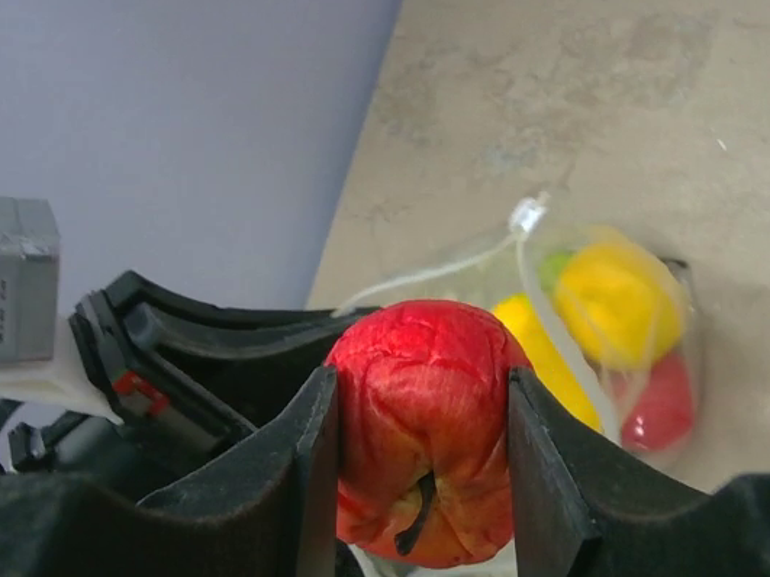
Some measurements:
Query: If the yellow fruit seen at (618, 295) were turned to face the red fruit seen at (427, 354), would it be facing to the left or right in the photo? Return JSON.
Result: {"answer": "left"}
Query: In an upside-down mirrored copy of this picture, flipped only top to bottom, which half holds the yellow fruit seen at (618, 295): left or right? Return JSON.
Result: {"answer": "right"}
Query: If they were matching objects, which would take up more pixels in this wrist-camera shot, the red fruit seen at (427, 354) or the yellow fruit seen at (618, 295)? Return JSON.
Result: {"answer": "the red fruit"}
